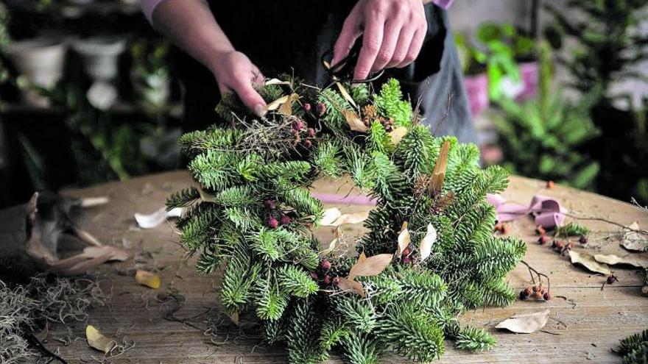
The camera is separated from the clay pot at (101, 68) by 8.4 ft.
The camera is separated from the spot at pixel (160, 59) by 8.3 ft.
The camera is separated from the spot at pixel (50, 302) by 4.3 ft.
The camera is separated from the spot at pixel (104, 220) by 5.1 ft.
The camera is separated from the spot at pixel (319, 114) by 4.2 ft.
